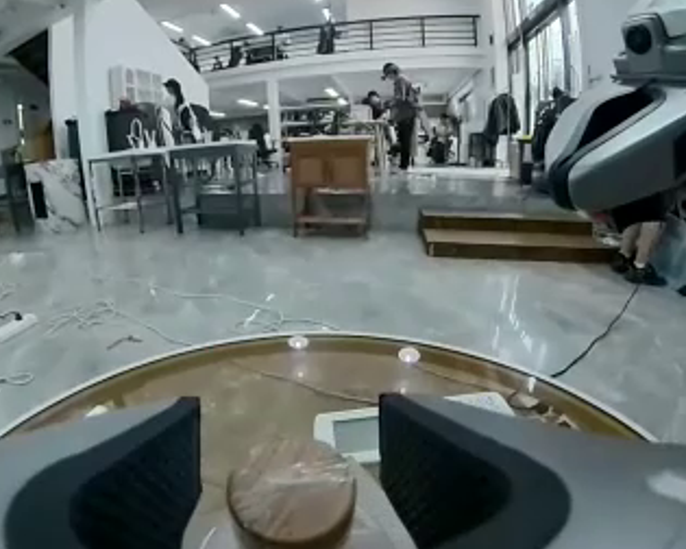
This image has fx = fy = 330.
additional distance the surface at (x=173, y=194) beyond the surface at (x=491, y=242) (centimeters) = 59
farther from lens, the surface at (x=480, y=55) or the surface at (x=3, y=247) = surface at (x=480, y=55)
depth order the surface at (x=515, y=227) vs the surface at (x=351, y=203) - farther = surface at (x=351, y=203)
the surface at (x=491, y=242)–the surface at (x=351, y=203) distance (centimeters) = 111
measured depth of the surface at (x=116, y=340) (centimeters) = 109
